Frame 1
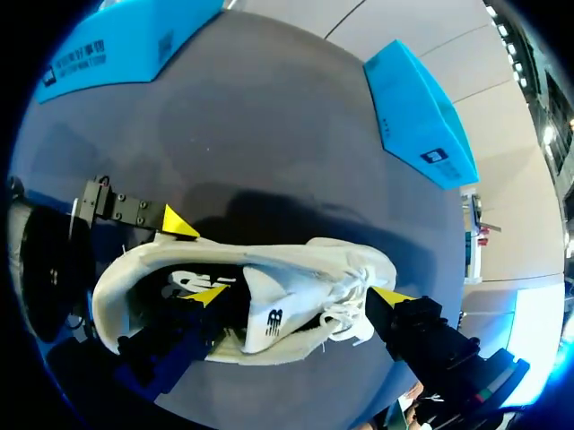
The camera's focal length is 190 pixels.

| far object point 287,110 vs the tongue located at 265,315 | point 287,110 |
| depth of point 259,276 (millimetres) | 94 |
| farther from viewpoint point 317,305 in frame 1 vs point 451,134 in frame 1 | point 451,134 in frame 1 |
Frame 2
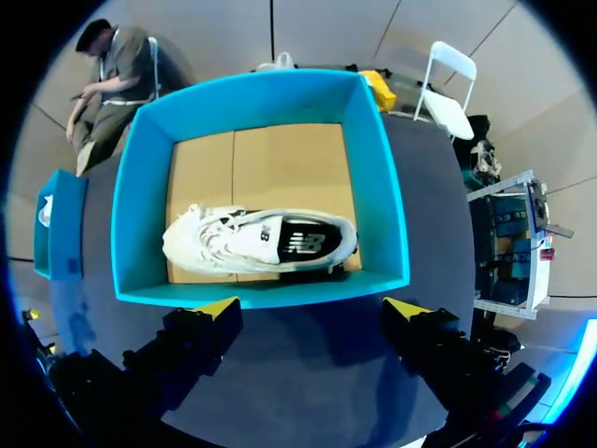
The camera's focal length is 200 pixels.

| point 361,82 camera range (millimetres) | 222 |
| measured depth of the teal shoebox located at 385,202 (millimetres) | 226 |
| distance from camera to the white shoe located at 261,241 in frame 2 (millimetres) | 207 |
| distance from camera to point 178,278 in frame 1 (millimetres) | 117 |
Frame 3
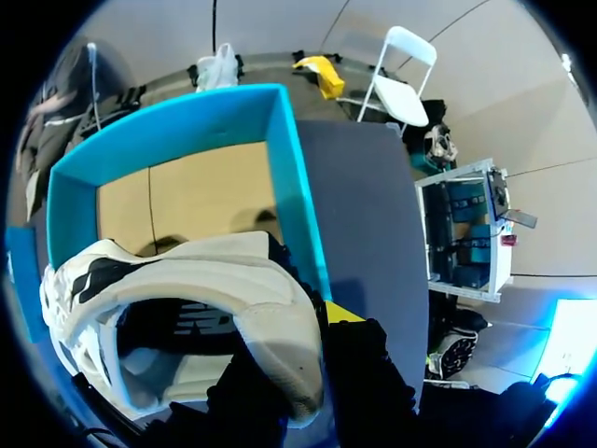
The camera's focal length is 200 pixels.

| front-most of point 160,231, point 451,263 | point 160,231 |
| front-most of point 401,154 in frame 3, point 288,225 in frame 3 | point 288,225 in frame 3 |
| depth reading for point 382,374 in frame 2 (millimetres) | 306 |
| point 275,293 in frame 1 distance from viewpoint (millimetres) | 93 |
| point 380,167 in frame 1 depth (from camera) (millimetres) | 312 |
